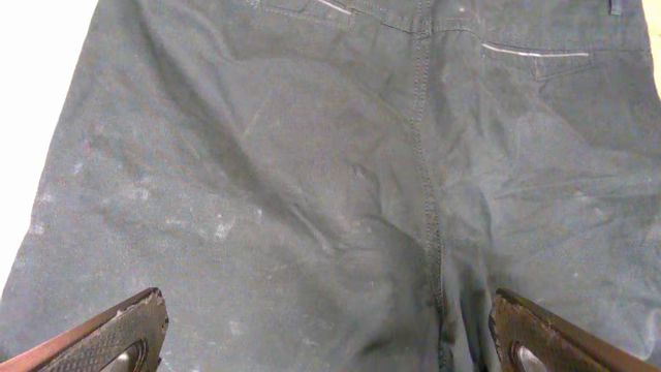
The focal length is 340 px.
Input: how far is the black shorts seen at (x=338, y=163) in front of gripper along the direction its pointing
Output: approximately 0.162 meters
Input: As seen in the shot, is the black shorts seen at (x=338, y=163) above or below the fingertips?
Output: above
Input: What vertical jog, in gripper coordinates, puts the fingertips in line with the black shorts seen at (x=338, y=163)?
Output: 0.023 meters down
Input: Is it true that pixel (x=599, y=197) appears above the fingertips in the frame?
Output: yes
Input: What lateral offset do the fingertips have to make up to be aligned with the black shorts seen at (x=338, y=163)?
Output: 0.006 meters to the right
